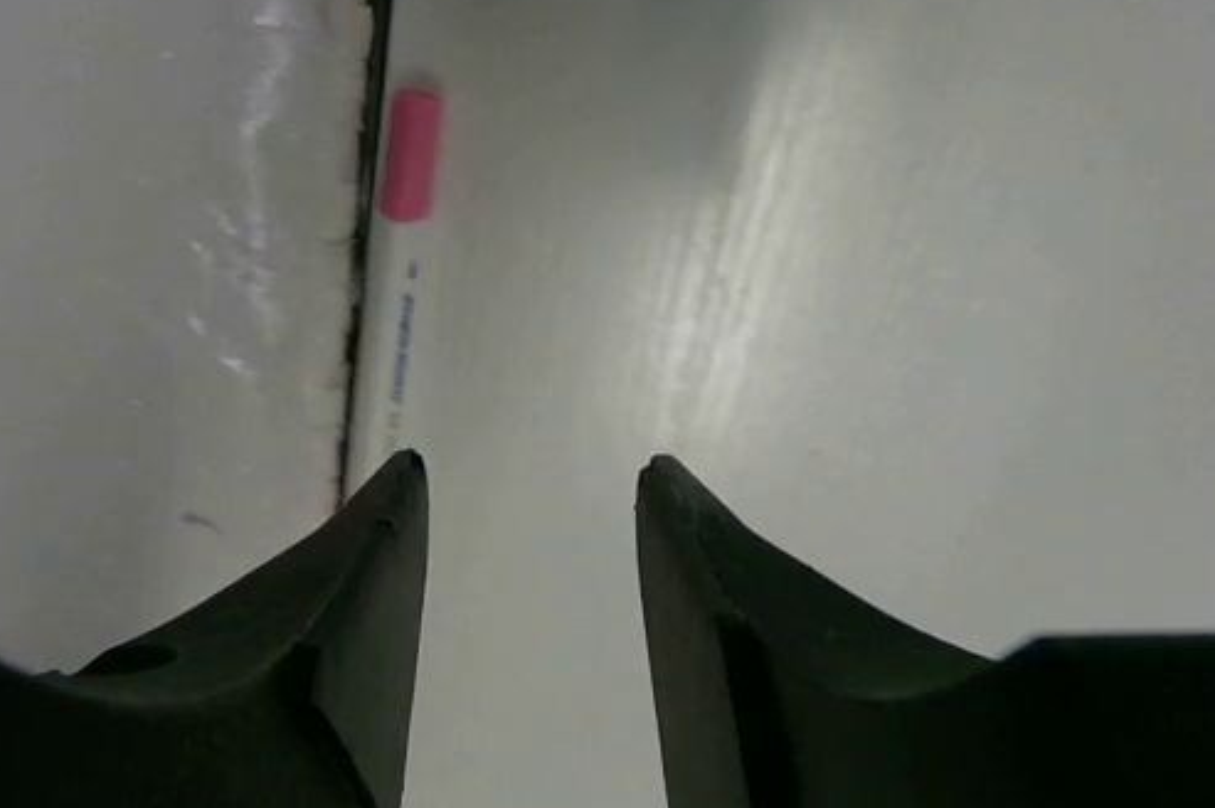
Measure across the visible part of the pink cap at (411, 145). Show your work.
Physical span: about 3.4 cm
Endpoints: (402, 223), (419, 89)
Apparent span = sqrt((419 - 402)^2 + (223 - 89)^2) = 135 px
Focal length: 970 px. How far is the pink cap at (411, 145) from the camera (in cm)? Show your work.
Depth = focal length * physical span / apparent span = 970 * 3.4 / 135 = 24.4 cm
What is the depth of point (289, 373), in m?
0.262
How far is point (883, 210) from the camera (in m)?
0.230
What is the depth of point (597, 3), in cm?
21.7
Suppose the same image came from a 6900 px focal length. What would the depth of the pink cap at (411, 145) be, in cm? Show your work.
Depth = focal length * physical span / apparent span = 6900 * 3.4 / 135 = 173.8 cm
